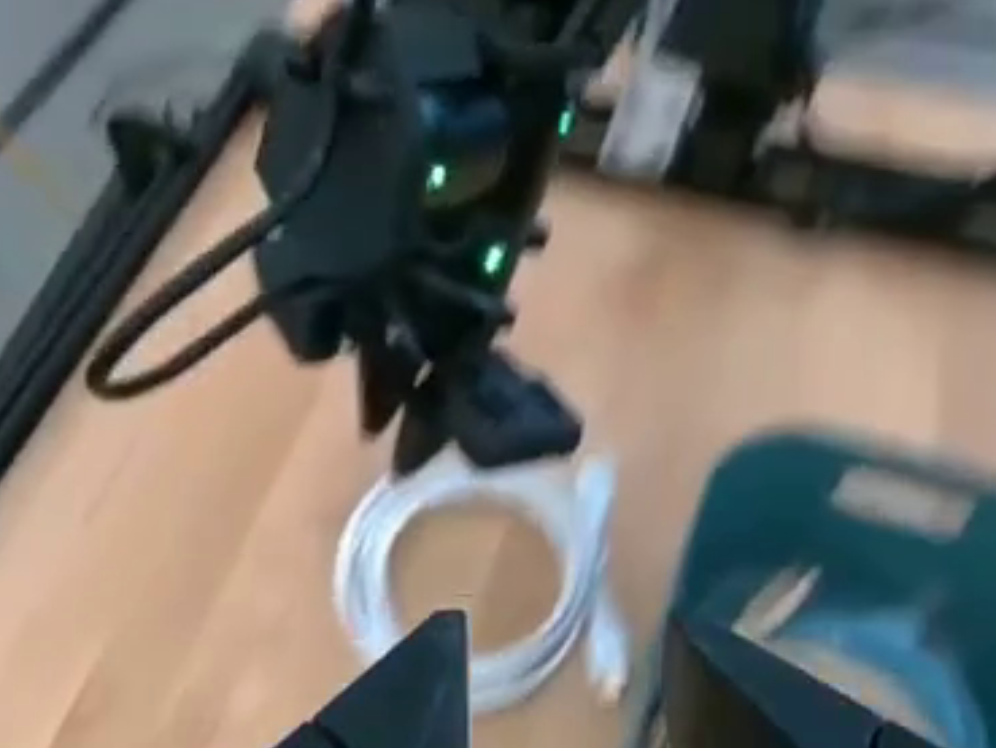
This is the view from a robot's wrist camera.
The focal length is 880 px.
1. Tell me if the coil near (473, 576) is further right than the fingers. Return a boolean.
false
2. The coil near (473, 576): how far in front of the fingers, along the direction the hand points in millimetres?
about 353 mm
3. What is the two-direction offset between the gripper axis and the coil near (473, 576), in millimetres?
left by 15 mm, down by 162 mm
